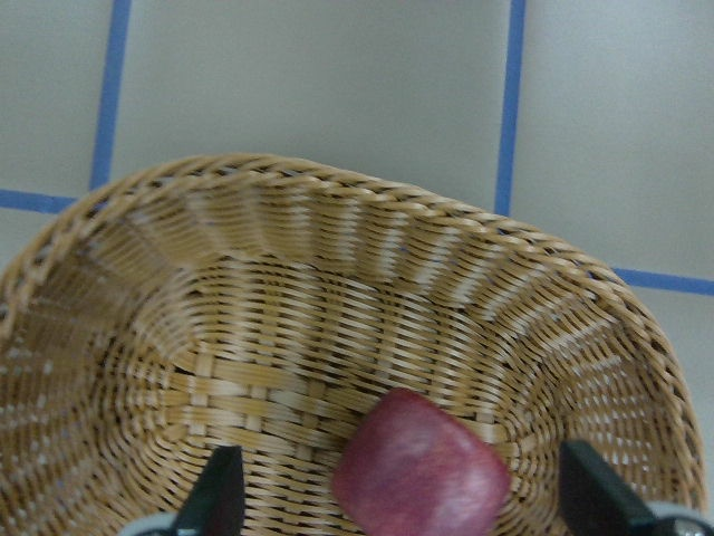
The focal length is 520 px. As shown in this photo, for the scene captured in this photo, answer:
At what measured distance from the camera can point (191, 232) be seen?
0.858ft

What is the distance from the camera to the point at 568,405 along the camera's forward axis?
30.9cm

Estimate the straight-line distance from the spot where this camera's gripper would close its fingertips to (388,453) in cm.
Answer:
9.7

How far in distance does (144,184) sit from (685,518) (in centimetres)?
22.3

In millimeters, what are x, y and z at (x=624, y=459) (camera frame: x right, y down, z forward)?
(144, 104, 281)

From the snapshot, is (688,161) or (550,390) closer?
(550,390)

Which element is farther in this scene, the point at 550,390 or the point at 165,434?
the point at 550,390

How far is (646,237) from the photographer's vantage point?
0.338m

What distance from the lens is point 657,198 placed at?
1.117ft

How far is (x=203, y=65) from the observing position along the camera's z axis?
303 mm

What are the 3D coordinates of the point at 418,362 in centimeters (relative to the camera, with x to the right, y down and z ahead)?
(3.4, 5.4, 29.7)

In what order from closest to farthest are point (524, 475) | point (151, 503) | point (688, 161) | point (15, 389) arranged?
point (15, 389)
point (151, 503)
point (524, 475)
point (688, 161)

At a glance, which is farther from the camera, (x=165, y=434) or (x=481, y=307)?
(x=481, y=307)

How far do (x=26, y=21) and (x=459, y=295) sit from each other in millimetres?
290

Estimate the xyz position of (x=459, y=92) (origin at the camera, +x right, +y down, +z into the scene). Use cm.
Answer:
(6.2, -11.0, 32.4)

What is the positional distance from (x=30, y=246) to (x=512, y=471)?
0.275 m

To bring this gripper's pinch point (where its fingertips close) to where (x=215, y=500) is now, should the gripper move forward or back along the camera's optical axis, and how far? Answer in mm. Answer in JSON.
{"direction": "back", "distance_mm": 41}

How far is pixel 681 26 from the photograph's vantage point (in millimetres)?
348

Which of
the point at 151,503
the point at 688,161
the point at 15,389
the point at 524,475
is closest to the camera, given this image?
the point at 15,389

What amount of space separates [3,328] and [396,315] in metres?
0.190

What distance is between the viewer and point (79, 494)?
25.6 centimetres

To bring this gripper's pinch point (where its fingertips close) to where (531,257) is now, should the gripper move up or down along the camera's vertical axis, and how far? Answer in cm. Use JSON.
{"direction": "up", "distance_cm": 6.3}

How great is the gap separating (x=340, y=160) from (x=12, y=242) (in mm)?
187

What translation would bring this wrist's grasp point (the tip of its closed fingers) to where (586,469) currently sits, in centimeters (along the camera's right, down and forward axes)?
(4.4, -0.8, -3.3)

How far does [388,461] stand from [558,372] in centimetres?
12.2

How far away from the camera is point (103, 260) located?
24.5cm

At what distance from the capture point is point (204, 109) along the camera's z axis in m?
0.301
